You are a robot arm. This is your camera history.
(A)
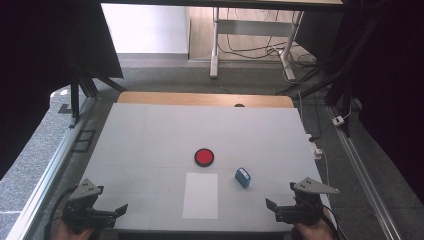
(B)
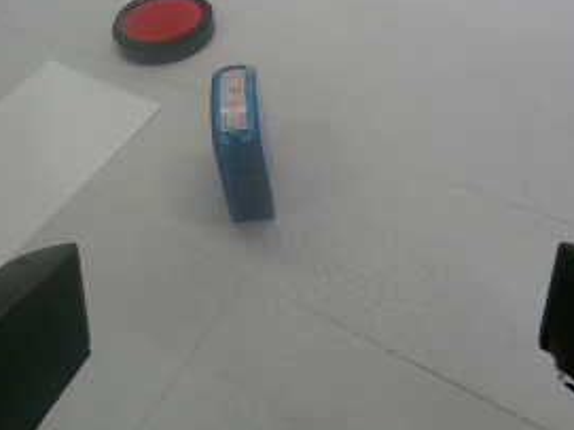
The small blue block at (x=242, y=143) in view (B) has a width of 1.9 cm.
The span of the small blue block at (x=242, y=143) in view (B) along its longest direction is 7.1 cm.
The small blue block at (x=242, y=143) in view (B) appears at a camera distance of 18.3 cm.
